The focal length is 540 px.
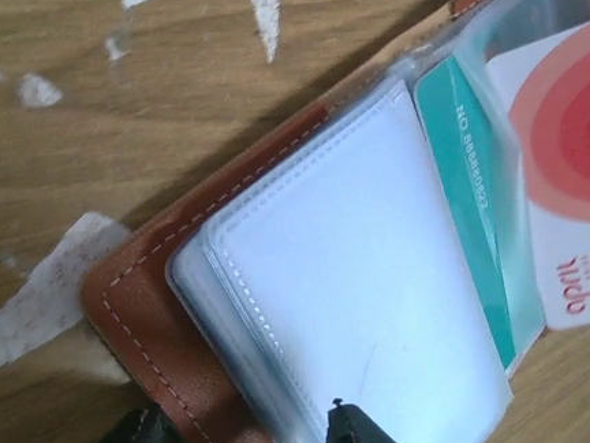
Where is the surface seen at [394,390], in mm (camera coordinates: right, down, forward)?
(21, 36, 114)

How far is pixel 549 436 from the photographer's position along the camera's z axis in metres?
0.190

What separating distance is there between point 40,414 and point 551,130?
125 mm

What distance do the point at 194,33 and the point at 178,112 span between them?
0.014m

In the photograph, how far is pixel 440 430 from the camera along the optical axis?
4.95 inches

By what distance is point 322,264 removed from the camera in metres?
0.099

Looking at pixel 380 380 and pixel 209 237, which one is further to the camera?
pixel 380 380

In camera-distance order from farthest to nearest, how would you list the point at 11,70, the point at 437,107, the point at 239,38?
the point at 437,107
the point at 239,38
the point at 11,70

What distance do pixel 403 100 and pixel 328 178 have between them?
0.026m

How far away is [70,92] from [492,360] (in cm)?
11.5

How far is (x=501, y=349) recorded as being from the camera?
0.481 feet

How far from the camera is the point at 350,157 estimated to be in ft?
0.333

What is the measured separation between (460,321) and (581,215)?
0.148 ft

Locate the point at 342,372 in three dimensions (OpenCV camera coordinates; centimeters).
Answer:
(0.9, 2.9, 10.4)

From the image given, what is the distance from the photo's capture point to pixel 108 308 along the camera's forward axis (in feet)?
0.277

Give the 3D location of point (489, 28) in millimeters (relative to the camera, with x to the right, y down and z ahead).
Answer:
(45, -45, 131)

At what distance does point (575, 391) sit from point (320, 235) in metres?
0.151

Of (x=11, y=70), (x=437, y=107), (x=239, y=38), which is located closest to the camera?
(x=11, y=70)

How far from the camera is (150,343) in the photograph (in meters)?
0.089

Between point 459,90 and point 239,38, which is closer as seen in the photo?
point 239,38

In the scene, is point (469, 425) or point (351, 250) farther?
point (469, 425)

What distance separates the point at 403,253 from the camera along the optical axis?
0.113m

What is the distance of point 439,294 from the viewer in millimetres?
121
